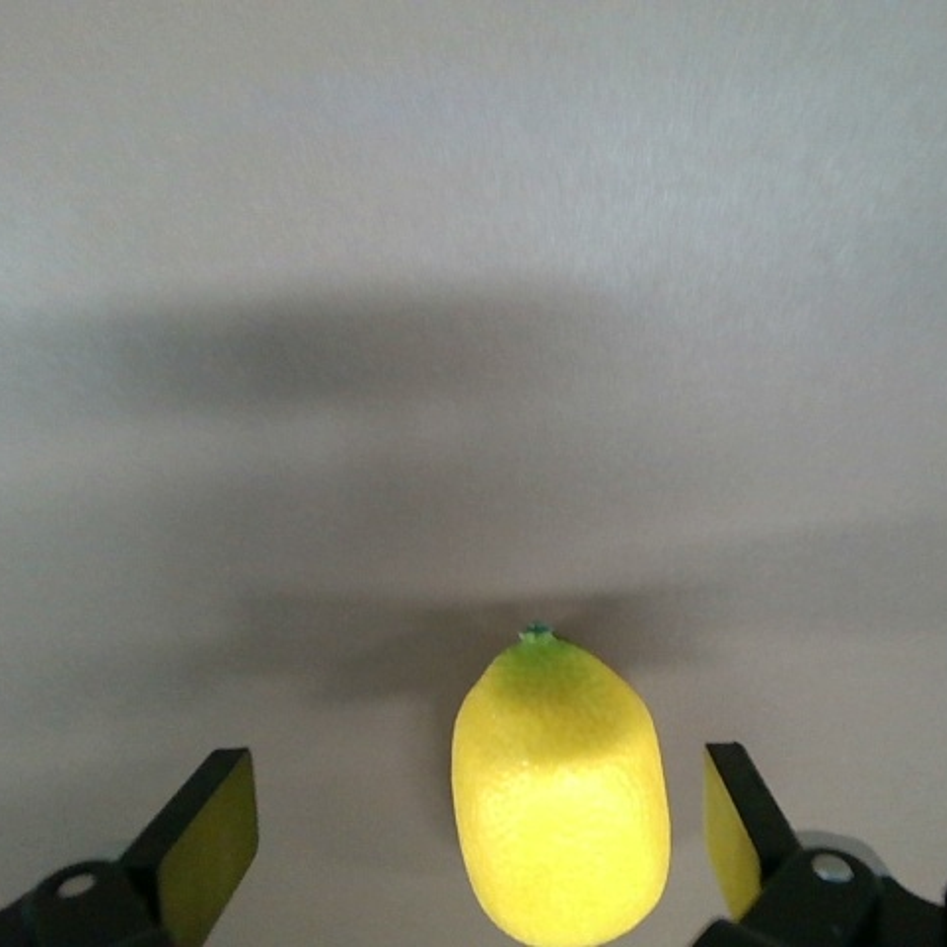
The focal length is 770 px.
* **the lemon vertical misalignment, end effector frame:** 27 millimetres down
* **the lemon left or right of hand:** Right
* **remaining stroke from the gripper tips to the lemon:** 22 millimetres
